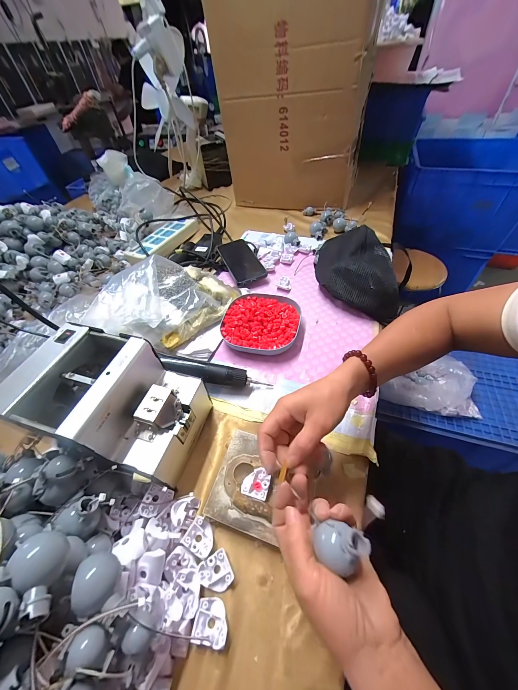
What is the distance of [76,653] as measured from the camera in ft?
0.590

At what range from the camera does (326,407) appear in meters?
0.248

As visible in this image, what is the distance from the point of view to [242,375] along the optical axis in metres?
0.405

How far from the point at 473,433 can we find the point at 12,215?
1459mm

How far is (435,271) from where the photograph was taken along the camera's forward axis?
1085 mm

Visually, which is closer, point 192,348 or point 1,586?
point 1,586

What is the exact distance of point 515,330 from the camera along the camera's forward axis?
24.7cm

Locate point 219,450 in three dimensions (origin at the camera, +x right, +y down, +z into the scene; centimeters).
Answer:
(-5.5, 14.5, 34.9)

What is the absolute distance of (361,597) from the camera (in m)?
0.186

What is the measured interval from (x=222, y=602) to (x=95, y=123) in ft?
5.316

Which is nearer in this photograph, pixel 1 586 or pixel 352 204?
pixel 1 586

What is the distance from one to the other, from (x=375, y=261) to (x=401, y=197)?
91.0 cm

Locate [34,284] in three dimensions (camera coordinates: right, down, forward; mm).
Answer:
(-549, -149, 622)

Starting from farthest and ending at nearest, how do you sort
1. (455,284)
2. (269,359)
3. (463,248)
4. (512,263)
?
1. (512,263)
2. (455,284)
3. (463,248)
4. (269,359)

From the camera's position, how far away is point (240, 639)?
239 millimetres

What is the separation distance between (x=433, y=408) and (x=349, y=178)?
0.793 meters

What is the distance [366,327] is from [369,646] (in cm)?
41.1

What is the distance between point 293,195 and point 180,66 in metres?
0.504

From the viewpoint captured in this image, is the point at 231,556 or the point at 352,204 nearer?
the point at 231,556

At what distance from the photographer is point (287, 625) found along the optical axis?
0.810ft

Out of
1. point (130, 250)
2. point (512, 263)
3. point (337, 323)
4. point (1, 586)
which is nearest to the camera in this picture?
point (1, 586)

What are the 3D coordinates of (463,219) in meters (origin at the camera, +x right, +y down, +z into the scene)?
(1.049, -0.646, 1.305)

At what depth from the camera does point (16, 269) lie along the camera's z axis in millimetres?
640
